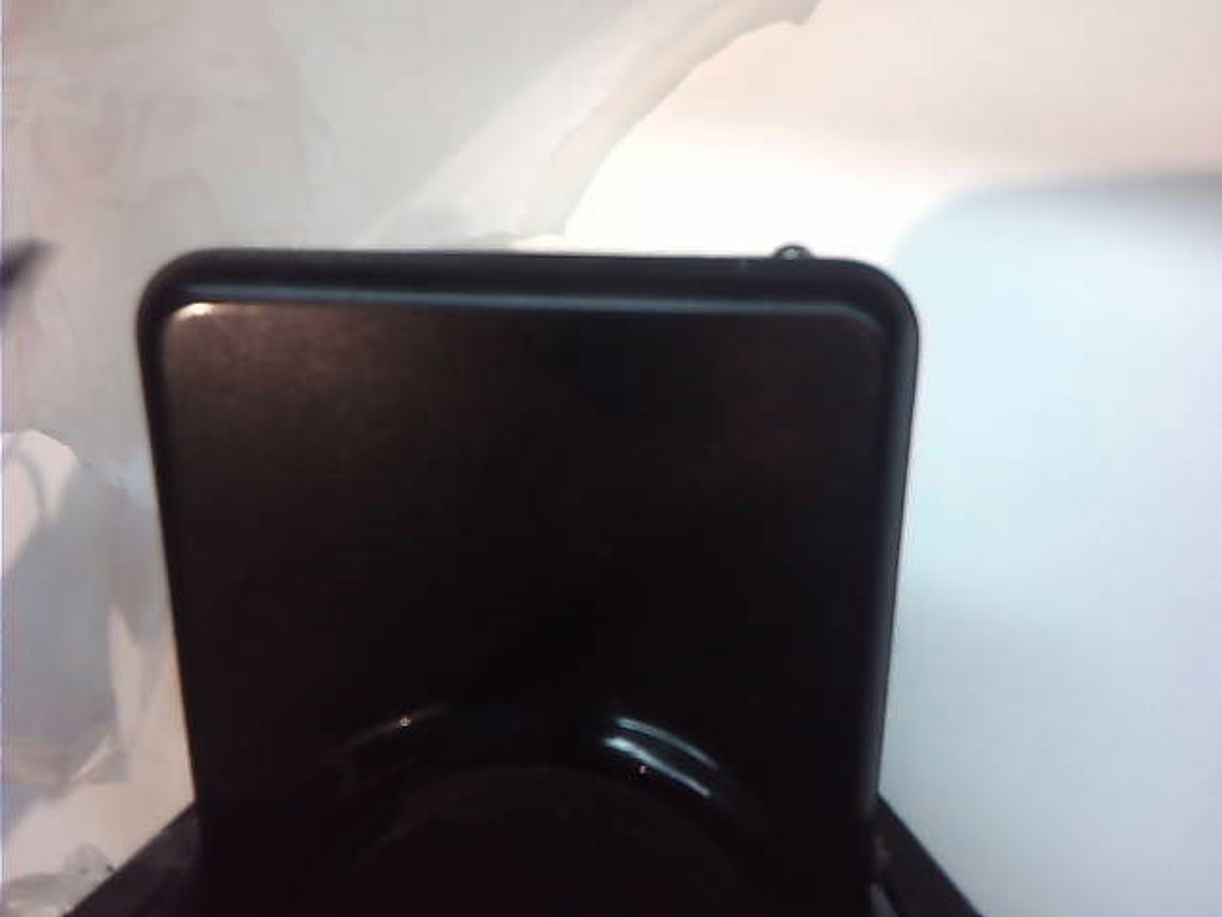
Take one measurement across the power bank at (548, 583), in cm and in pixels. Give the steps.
Real size ≈ 6.5 cm
Opposite edges: (170, 583), (894, 583)
Size in the image = 894 − 170 = 724 px
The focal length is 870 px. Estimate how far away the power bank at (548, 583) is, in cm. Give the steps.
Distance from the camera = focal length × real size / size in the image = 870 × 6.5 / 724 = 7.8 cm
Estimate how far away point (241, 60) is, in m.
0.214
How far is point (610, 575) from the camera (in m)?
0.077
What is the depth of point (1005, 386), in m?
0.147
